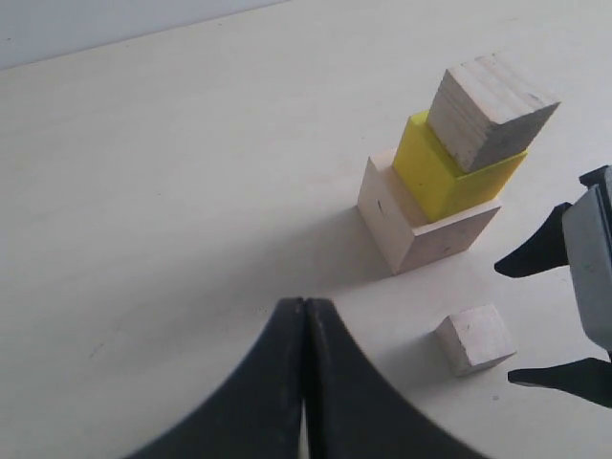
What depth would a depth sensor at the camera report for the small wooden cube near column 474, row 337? 0.358 m
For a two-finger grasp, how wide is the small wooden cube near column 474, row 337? 0.051 m
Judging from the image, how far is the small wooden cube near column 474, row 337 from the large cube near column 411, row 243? 0.084 m
